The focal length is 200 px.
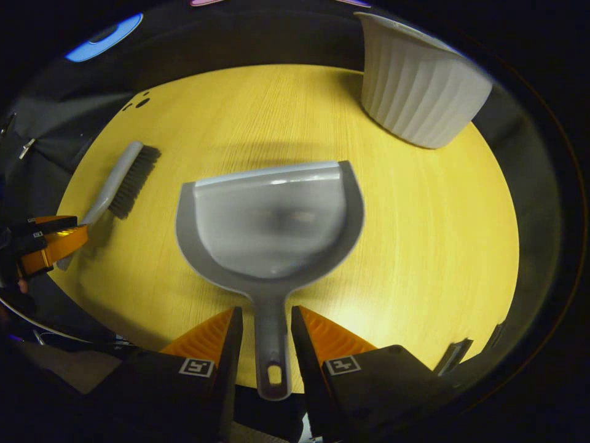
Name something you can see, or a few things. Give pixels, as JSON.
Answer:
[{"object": "dustpan", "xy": [270, 222]}]

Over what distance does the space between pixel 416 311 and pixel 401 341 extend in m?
0.04

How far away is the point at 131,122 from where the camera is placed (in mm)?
293

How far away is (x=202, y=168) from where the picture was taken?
9.11 inches

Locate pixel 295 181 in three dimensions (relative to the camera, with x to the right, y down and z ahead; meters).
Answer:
(0.001, -0.048, 0.209)

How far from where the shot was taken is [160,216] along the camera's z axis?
21.2 centimetres

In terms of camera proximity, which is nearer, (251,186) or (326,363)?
(326,363)

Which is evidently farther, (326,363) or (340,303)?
(340,303)

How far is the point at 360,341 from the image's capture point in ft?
0.30

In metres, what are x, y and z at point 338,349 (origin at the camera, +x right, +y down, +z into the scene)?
(0.028, 0.079, 0.086)

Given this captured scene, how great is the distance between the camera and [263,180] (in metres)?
0.21

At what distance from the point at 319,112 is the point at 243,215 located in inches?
8.70

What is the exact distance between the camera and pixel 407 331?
0.17 metres

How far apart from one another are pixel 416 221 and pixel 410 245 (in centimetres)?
3.6

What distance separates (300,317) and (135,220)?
25.6 cm

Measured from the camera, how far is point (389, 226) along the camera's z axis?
0.21 metres

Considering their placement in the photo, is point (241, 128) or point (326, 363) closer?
point (326, 363)

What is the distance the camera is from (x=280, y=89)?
289mm
